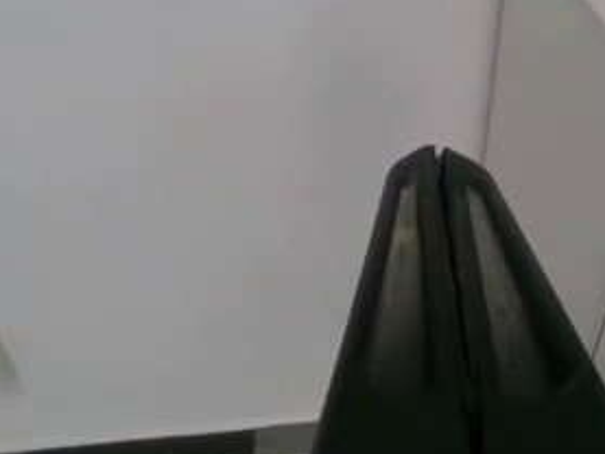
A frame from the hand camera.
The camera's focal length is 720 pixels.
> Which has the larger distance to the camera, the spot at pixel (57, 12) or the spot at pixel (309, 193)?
It's the spot at pixel (309, 193).
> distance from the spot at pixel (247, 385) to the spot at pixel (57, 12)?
About 495 millimetres apart.
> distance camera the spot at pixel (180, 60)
It's 585 millimetres away.
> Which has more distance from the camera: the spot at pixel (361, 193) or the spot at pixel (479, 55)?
I'd go with the spot at pixel (361, 193).
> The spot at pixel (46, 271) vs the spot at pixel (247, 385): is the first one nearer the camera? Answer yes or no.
Yes
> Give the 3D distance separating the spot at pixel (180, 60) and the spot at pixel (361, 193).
roughly 210 millimetres
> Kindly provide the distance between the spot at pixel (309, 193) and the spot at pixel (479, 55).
Roughly 205 millimetres.
